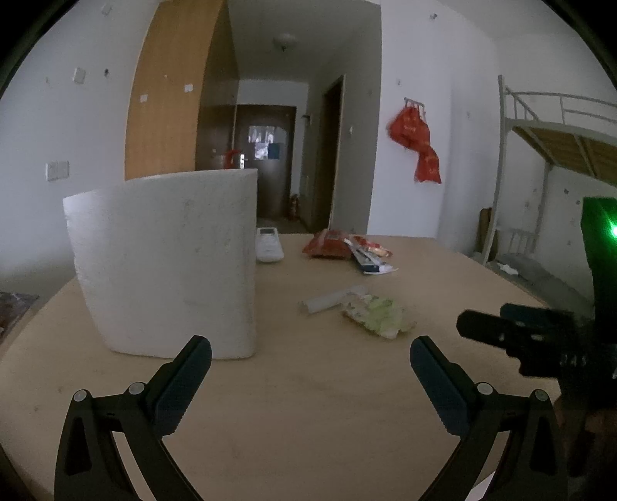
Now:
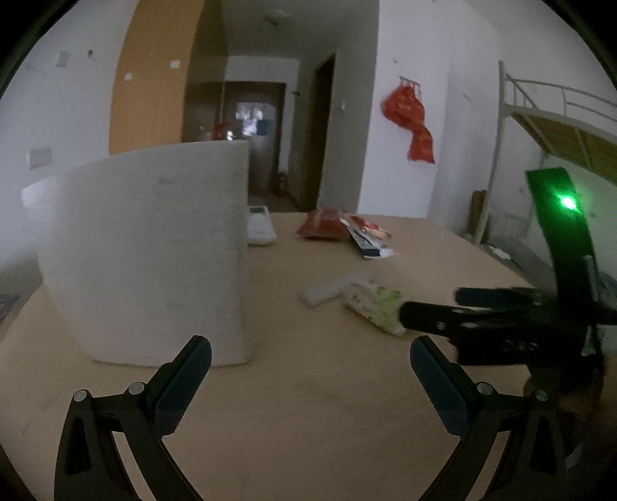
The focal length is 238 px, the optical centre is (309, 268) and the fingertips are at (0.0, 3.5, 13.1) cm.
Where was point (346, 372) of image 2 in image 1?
[338, 368]
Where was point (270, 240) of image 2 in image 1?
[277, 258]
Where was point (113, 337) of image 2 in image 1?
[136, 329]
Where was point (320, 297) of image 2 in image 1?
[320, 306]
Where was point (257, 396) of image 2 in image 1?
[256, 385]
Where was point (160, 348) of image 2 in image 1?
[176, 342]
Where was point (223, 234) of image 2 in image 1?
[233, 245]
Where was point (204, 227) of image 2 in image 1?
[219, 242]
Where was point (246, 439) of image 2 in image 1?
[243, 419]
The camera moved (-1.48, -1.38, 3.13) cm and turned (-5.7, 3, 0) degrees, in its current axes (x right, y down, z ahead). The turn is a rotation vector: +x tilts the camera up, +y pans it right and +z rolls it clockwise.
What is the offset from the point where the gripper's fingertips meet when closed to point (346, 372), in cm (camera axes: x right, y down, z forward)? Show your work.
Same point in image 1: (338, 368)
Lens distortion: small
With the camera's turn undone = (338, 368) rotated by (5.7, -3, 0) degrees = (325, 341)
Shift in y = 341 - 372 = -31 px
Pixels from centre = 341 - 268 = 73 px
Depth = (focal length * move down - pixels from centre * move ahead) / shift = (238 * (-1.38) - 73 * 3.13) / (-31) = (-328.44 - 228.49) / (-31) = -556.93 / (-31) = 18.0 cm
Right of the camera ~ 3.1 cm
Down from the camera ~ 8.5 cm
From the fingertips = (right, down, depth) - fingertips = (3.1, 8.5, 18.0) - (0.0, 3.5, 13.1) = (3.1, 5.0, 4.9) cm
Between the fingers? no
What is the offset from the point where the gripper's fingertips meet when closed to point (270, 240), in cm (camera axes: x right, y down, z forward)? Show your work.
Same point in image 1: (277, 258)
Lens distortion: small
With the camera's turn undone = (277, 258) rotated by (5.7, -3, 0) degrees = (264, 234)
Shift in x = 264 - 270 = -6 px, too small to triangulate
Estimated depth ~ 36.7 cm
Right of the camera = (x - centre x) * depth / focal length = (270 - 309) * 36.7 / 238 = -6.0 cm
Down from the camera = (y - centre y) * depth / focal length = (240 - 268) * 36.7 / 238 = -4.3 cm
From the fingertips = (right, down, depth) - fingertips = (-6.0, -4.3, 36.7) - (0.0, 3.5, 13.1) = (-6.0, -7.8, 23.6) cm
Between the fingers? no
